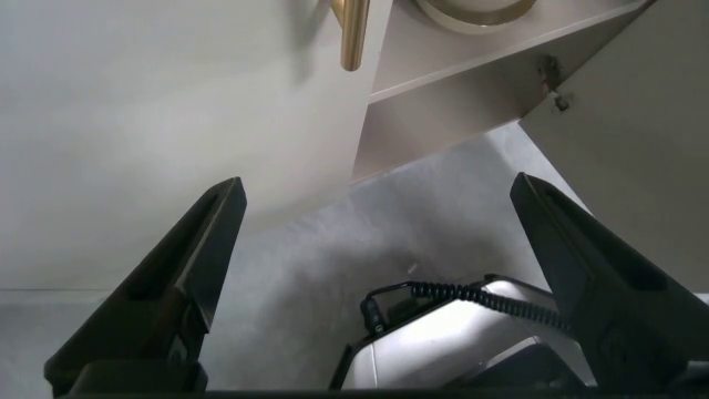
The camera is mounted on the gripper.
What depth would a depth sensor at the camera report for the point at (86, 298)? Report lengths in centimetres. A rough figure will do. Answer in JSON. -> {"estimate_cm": 51}
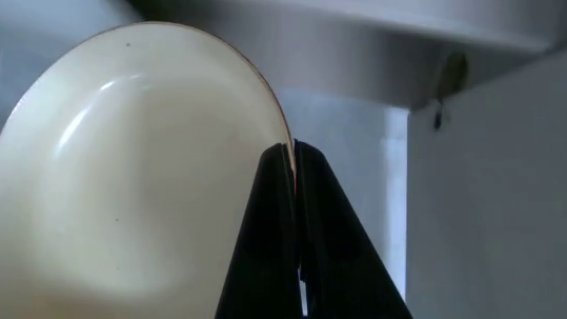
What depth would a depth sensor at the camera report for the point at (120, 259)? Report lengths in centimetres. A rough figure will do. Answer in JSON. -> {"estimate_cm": 17}
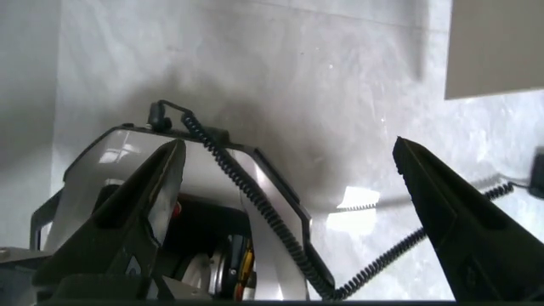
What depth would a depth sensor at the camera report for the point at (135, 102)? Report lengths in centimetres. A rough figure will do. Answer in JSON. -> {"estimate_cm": 70}
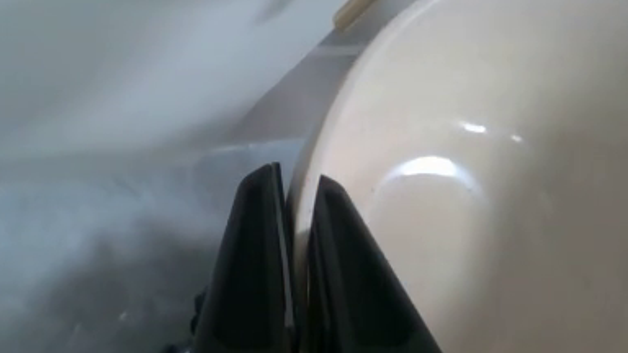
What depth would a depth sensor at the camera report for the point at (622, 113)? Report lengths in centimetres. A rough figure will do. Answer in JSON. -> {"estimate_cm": 17}
